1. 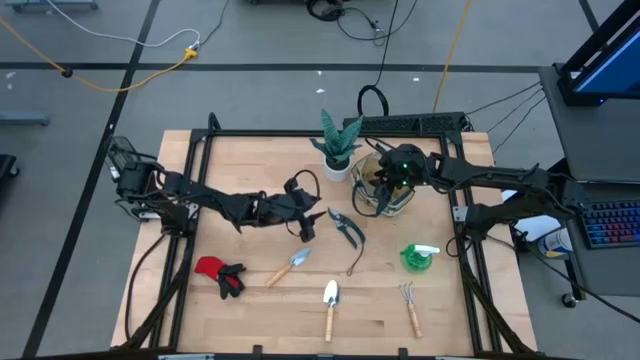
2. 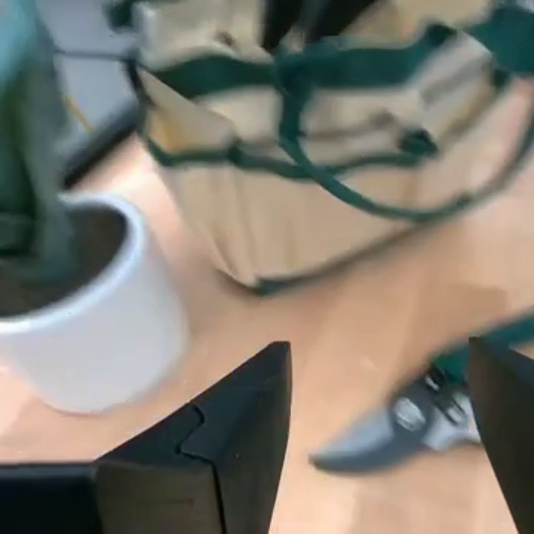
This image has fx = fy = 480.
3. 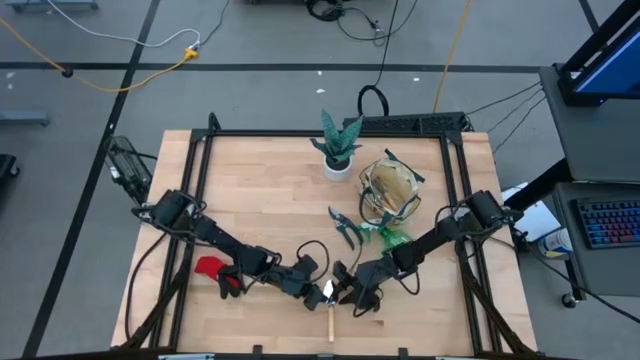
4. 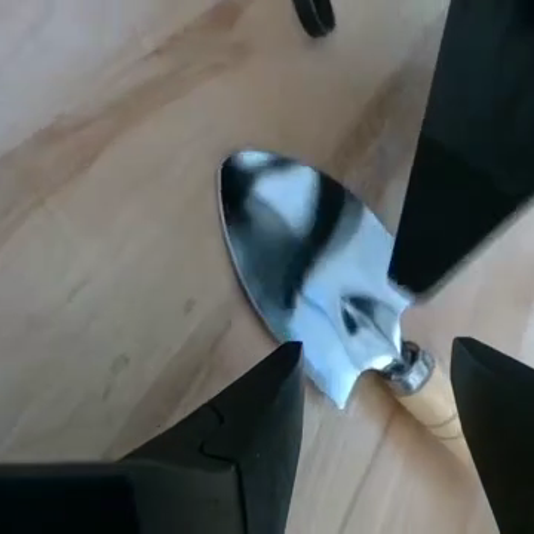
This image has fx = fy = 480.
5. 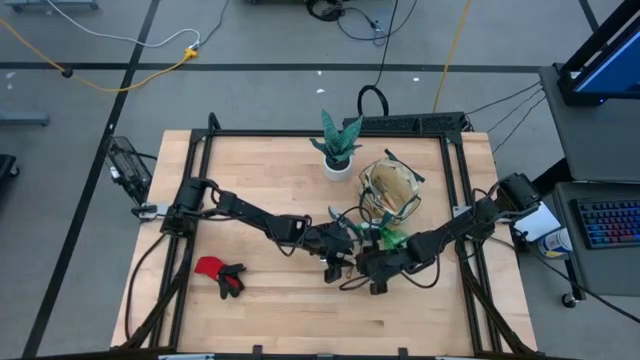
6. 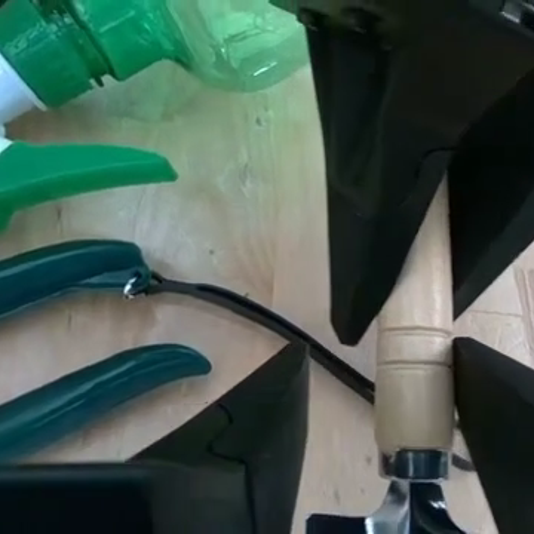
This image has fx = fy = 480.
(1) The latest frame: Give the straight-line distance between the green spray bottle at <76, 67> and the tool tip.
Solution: The green spray bottle at <76, 67> is 5.1 in away.
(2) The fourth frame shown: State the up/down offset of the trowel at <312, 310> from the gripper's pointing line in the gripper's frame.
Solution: The trowel at <312, 310> is 0.2 in up.
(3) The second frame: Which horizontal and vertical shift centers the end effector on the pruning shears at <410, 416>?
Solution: Shift 1.0 in to the right and 3.2 in down.
